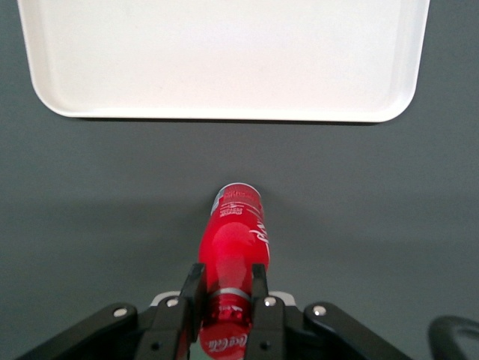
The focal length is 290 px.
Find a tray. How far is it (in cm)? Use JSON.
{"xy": [225, 112], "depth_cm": 30.3}
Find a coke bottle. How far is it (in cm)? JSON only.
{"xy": [233, 256], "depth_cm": 16.6}
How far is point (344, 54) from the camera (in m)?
0.291
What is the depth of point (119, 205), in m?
0.326
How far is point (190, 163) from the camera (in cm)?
31.6
